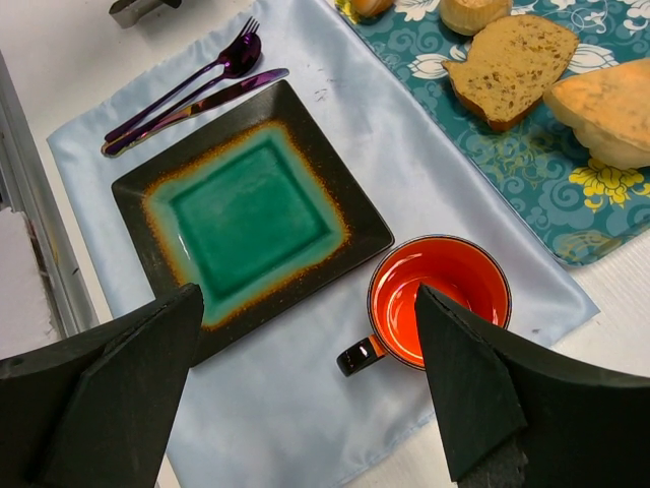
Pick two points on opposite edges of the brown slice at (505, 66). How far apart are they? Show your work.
True size ≈ 10.9 cm
Endpoints: (466, 106), (550, 21)
Size in the image = √((550 - 466)² + (106 - 21)²) = 120 px
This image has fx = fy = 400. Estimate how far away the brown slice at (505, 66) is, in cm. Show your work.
Depth = focal length · true size / size in the image = 400 · 10.9 / 120 = 36.3 cm
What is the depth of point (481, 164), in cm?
35.8
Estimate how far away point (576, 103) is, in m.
0.30
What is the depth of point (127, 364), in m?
0.09
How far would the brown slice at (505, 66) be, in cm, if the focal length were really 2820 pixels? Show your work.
Depth = focal length · true size / size in the image = 2820 · 10.9 / 120 = 256.1 cm
